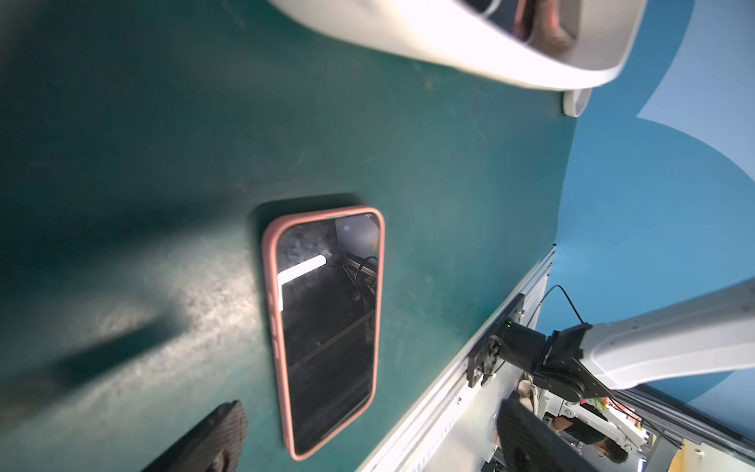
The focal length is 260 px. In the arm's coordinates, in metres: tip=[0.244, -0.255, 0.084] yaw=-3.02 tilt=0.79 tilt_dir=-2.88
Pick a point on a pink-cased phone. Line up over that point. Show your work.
Pink-cased phone: pixel (281, 223)
Spot straight below the gripper: (284, 320)
Error right in the picture ≈ 0.005 m
Error up in the picture ≈ 0.049 m
Picture right, in the arm's axes = (cos(yaw), sin(yaw)) = (cos(-3.02), sin(-3.02)) = (-0.993, -0.121)
Picture up, in the arm's axes = (-sin(yaw), cos(yaw)) = (0.121, -0.993)
Move = error right · picture right + error up · picture up = 0.005 · (-0.993, -0.121) + 0.049 · (0.121, -0.993) = (0.001, -0.049) m
Goal = tip + move = (0.244, -0.255) + (0.001, -0.049) = (0.245, -0.304) m
Length of the move = √(0.001² + (-0.049)²) = 0.049 m
Lined up already (within 0.02 m)? 0.049 ≥ 0.02, so no
